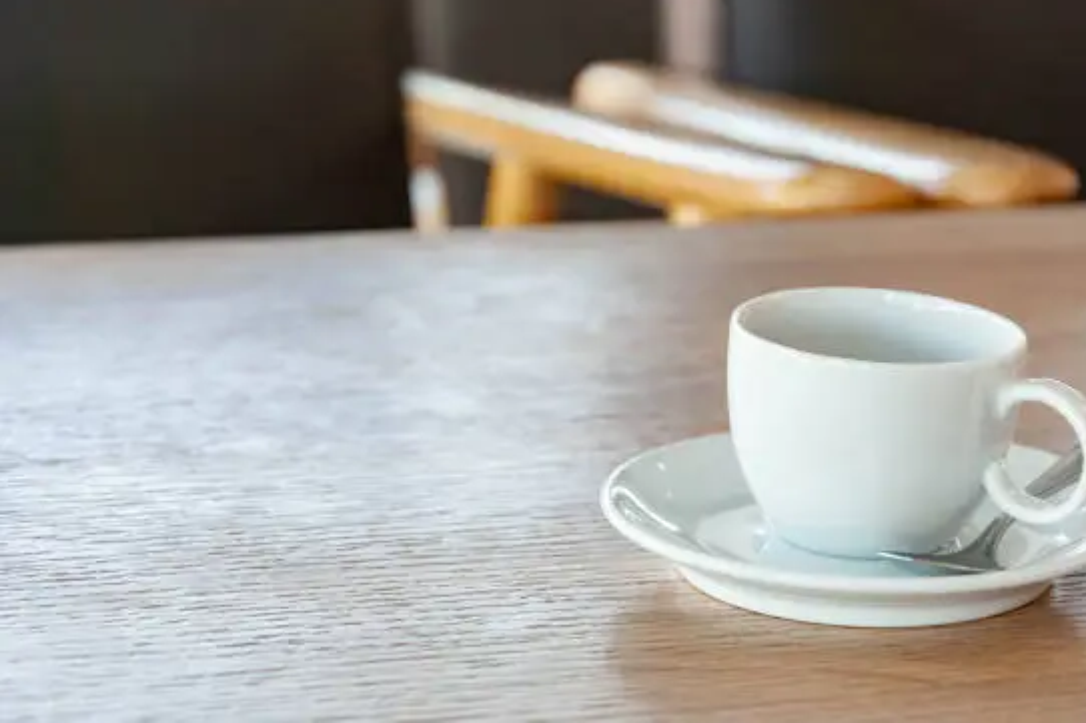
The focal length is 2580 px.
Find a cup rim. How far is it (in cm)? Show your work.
Position in the image: (876, 363)
Edges: (732, 315), (1026, 343)
Size in pixels = √((1026 − 732)² + (343 − 315)²) = 295 px
True size ≈ 8.1 cm
Depth = focal length × true size / size in pixels = 2580 × 8.1 / 295 = 70.8 cm
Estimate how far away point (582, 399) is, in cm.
90.6
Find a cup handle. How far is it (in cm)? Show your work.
Position in the image: (1084, 435)
Edges: (1038, 523), (1064, 385)
Size in pixels = √((1064 − 1038)² + (523 − 385)²) = 140 px
True size ≈ 3.8 cm
Depth = focal length × true size / size in pixels = 2580 × 3.8 / 140 = 70.0 cm
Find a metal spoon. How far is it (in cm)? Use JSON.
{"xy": [1004, 521], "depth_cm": 73.1}
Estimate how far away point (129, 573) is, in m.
0.725
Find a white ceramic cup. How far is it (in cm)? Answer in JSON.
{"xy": [888, 417], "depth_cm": 68.7}
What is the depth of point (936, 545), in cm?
71.5
